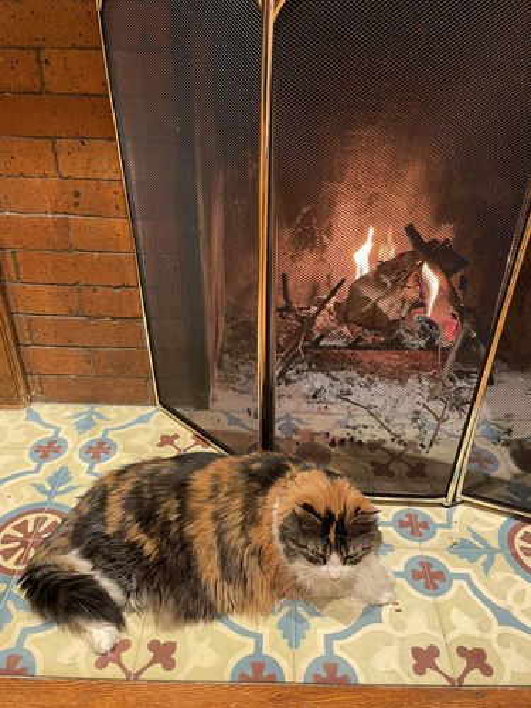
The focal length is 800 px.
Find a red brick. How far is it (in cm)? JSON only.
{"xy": [77, 268], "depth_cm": 145.3}
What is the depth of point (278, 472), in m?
1.229
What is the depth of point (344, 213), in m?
1.159
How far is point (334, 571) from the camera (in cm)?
113.0
